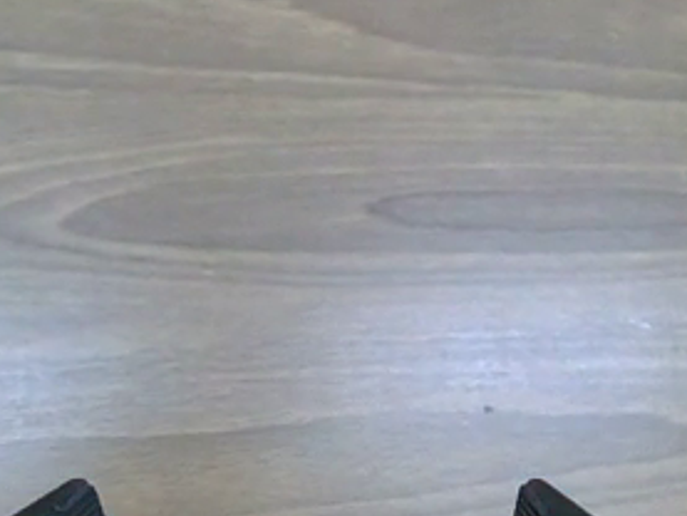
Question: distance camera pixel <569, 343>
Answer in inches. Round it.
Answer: 13 inches

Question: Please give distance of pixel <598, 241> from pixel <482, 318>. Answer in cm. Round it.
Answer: 5 centimeters

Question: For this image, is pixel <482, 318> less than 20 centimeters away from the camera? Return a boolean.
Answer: false

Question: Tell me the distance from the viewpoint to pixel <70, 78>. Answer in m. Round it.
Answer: 0.31 meters

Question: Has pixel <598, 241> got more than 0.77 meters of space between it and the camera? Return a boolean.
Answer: false

